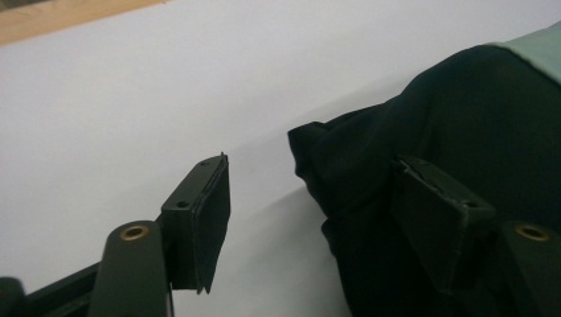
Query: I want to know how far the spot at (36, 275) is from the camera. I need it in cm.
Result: 13.8 cm, roughly.
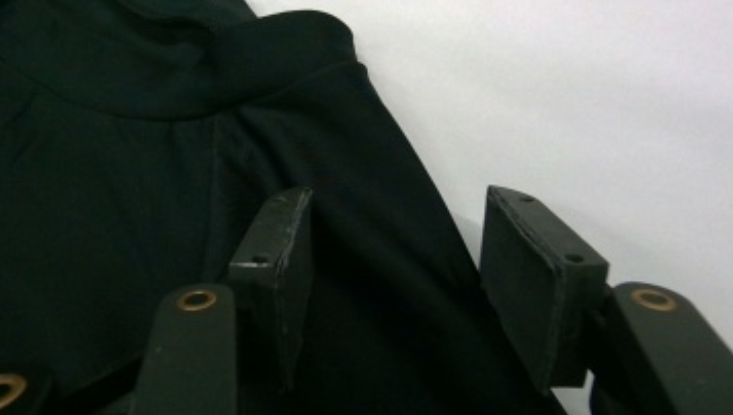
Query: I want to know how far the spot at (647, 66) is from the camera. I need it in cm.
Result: 14.3 cm, roughly.
